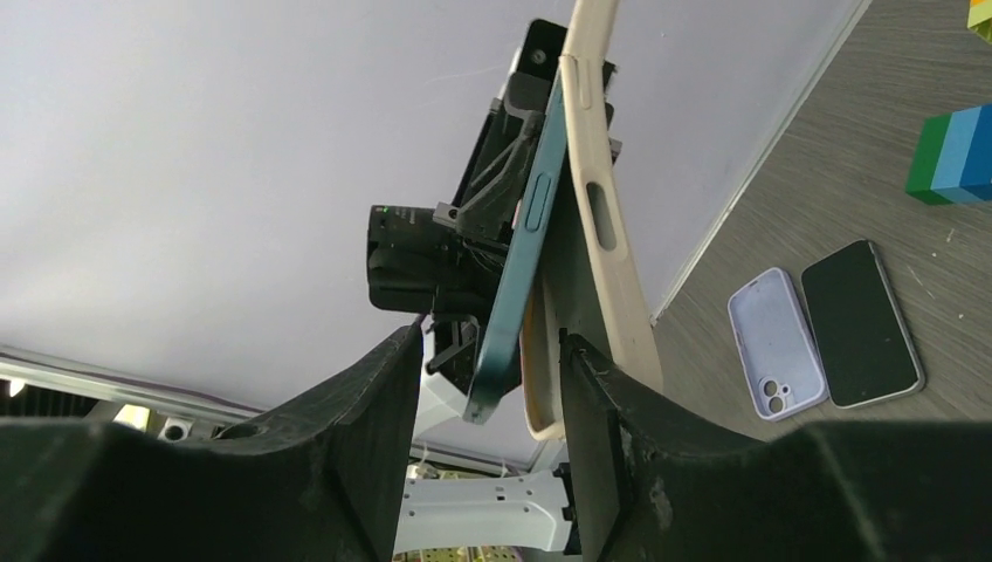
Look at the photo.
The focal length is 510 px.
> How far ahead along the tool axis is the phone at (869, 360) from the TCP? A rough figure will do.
0.13 m
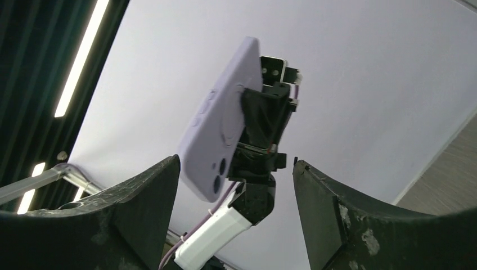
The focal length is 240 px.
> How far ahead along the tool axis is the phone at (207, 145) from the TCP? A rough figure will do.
0.03 m
